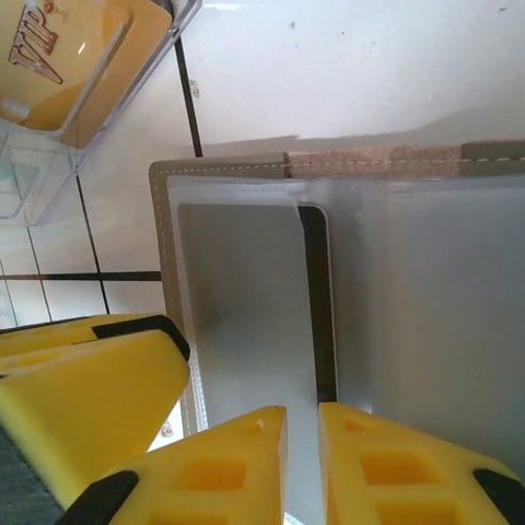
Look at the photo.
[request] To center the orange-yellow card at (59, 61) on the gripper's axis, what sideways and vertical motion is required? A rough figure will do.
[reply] Slide 78 mm left and 70 mm up.
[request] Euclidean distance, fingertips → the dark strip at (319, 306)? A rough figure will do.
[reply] It's 26 mm.
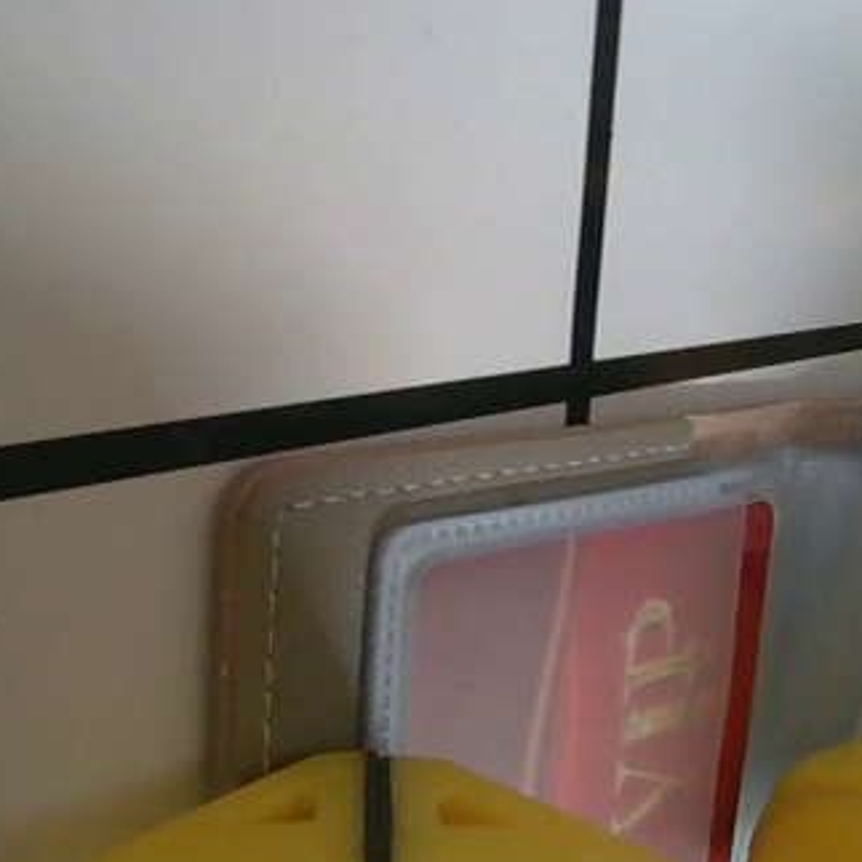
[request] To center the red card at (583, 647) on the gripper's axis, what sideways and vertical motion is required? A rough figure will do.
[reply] Slide 21 mm right and 2 mm up.
